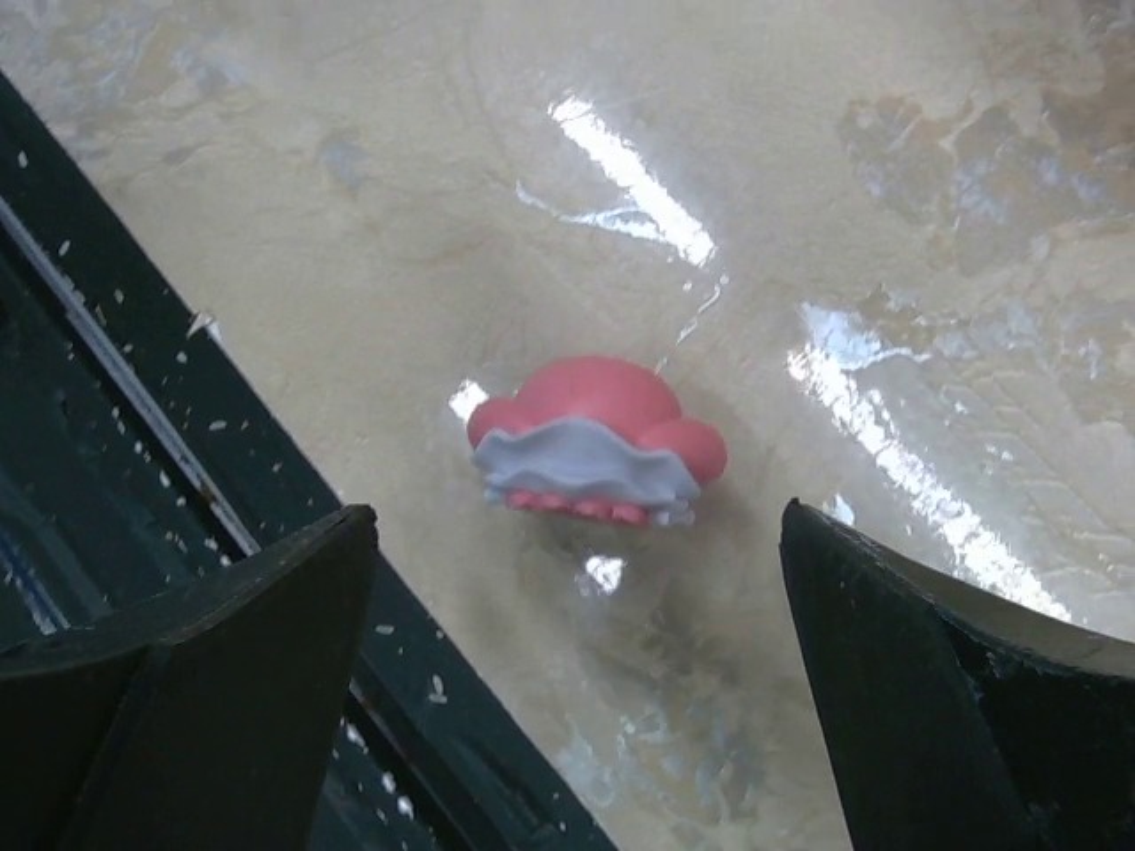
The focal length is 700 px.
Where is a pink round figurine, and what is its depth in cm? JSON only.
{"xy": [593, 442], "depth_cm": 13.9}
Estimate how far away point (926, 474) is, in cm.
18.2
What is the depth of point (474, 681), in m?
0.20
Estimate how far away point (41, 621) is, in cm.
22.6
